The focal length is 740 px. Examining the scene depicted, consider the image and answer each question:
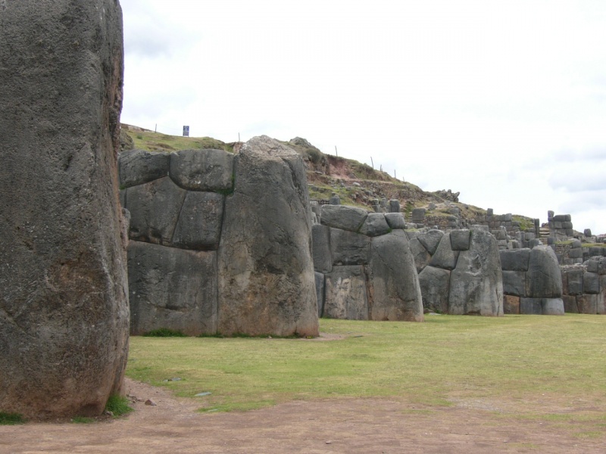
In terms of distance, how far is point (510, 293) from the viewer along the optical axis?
92.2 ft

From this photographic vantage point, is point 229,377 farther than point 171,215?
No

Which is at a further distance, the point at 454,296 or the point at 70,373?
the point at 454,296

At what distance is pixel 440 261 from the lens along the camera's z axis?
24672mm

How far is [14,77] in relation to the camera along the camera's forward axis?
21.0 ft

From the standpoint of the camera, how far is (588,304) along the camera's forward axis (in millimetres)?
29844

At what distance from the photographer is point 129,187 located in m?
14.5

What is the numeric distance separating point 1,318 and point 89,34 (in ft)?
8.57

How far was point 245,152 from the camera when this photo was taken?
14047mm

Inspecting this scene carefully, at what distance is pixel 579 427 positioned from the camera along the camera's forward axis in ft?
20.4

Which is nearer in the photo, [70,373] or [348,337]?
[70,373]

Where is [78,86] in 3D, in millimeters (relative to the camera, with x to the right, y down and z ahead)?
(-1985, -1242, 6504)

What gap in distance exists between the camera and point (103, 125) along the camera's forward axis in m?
6.88

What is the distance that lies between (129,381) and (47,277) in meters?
2.62

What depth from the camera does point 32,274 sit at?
20.0 feet

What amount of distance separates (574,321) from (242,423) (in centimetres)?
1684

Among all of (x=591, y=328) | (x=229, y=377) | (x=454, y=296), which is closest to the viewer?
(x=229, y=377)

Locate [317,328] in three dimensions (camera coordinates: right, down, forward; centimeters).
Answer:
(27, 193, 1393)

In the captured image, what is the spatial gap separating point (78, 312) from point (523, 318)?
61.7ft

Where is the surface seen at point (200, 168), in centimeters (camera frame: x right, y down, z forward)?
(-199, -114, 1425)

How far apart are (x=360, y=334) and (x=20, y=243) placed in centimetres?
962

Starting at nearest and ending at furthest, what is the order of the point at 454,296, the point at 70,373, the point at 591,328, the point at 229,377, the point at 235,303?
the point at 70,373, the point at 229,377, the point at 235,303, the point at 591,328, the point at 454,296

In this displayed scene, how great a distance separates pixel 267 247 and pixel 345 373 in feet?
15.4
